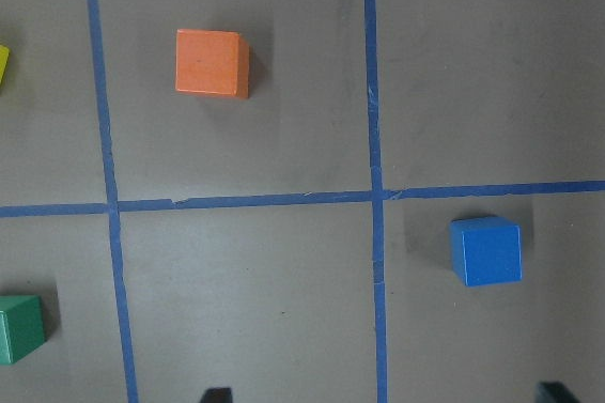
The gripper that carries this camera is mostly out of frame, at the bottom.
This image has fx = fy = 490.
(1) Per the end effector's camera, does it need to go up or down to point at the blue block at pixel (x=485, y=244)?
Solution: Up.
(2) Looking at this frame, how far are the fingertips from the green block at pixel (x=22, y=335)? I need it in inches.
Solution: 16.6 inches.
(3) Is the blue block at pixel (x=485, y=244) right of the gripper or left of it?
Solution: Right.
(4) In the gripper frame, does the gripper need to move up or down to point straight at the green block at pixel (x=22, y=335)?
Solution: Down.
